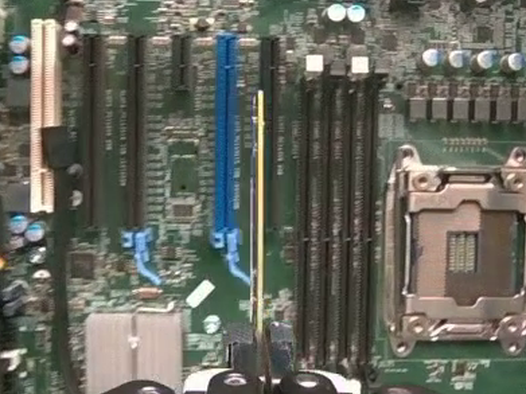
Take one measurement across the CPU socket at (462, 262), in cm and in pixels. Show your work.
Real size ~ 8.3 cm
Endpoints: (462, 168), (462, 339)
Size in the image = 339 - 168 = 171 px
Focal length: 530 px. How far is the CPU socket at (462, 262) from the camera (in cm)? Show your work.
Distance from the camera = focal length * real size / size in the image = 530 * 8.3 / 171 = 25.7 cm
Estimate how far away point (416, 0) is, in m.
0.24
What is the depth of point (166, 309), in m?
0.25
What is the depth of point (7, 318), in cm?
25.2
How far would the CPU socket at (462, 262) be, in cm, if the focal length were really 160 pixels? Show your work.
Distance from the camera = focal length * real size / size in the image = 160 * 8.3 / 171 = 7.8 cm
